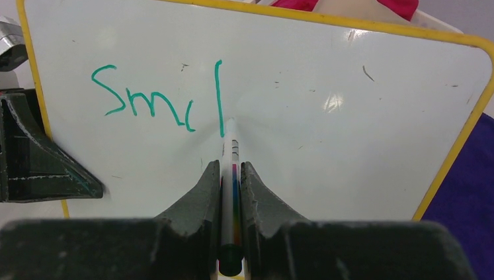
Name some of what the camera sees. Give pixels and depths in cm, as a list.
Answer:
- whiteboard [352, 140]: 23.5 cm
- white marker [234, 151]: 15.6 cm

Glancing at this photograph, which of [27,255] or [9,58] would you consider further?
[9,58]

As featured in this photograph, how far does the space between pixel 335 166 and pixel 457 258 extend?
22.1 cm

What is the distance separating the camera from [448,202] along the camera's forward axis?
0.382 metres

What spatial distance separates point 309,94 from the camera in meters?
0.220

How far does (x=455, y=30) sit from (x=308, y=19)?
1.179 ft

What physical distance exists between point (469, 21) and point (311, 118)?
43.7 centimetres

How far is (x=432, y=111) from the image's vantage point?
0.220 meters

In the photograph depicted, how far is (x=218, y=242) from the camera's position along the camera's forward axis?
0.096m

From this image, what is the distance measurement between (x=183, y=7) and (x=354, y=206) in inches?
8.65

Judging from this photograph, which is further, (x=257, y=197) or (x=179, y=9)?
(x=179, y=9)

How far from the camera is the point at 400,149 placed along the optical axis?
0.235m

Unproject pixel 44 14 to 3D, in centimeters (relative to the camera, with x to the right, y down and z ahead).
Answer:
(-15.5, -9.6, 20.9)

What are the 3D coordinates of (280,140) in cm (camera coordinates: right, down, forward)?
(2.8, 0.0, 23.9)

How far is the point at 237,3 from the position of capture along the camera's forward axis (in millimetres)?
197

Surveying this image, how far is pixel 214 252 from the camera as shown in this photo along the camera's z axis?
8.9 cm

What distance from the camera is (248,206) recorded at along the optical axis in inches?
3.52

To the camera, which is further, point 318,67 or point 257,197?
point 318,67
